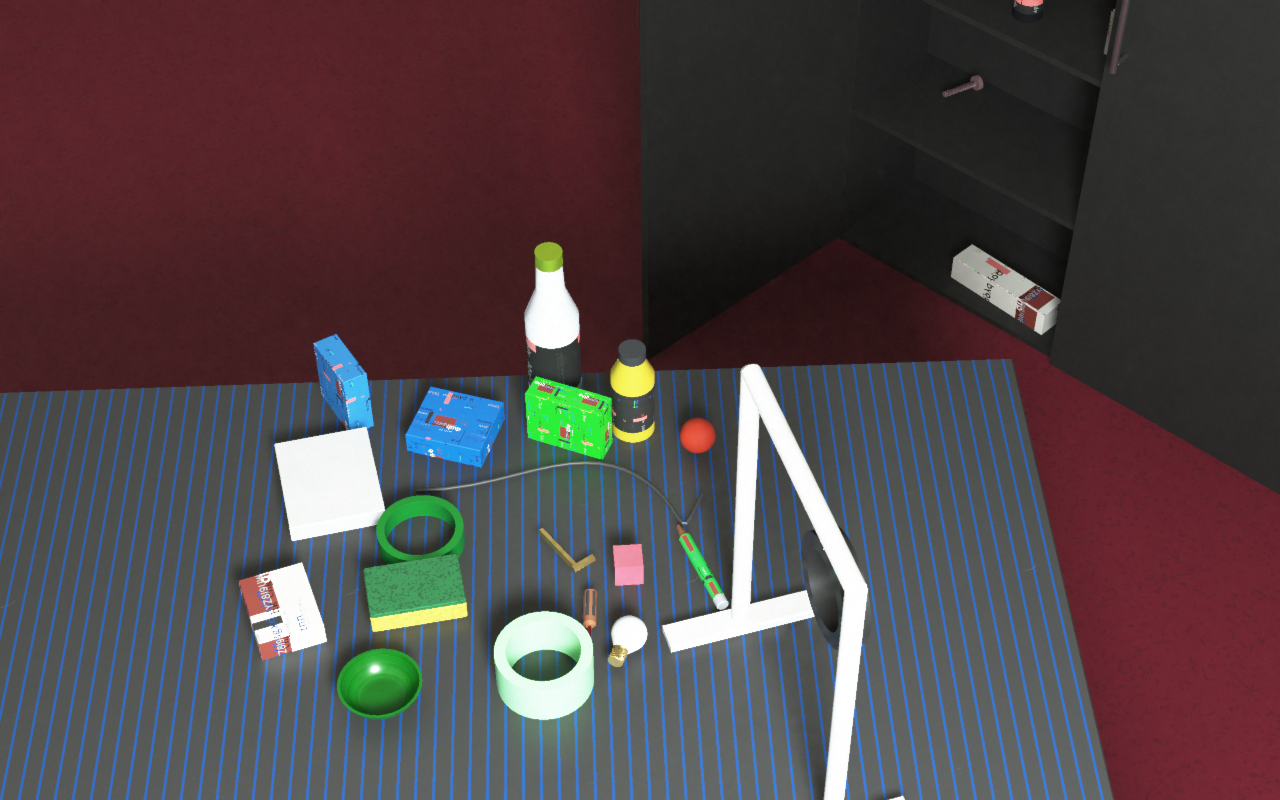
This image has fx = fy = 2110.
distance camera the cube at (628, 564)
It's roughly 222 cm from the lens.
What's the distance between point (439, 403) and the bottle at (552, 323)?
Best guess: 18 cm.
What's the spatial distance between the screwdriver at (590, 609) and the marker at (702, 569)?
About 13 cm.
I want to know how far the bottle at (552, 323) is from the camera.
Roughly 230 cm.
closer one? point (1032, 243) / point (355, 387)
Point (355, 387), it seems.
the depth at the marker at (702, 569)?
The depth is 223 cm.
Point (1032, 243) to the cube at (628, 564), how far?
Looks like 153 cm.
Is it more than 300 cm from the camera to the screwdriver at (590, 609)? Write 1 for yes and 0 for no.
0
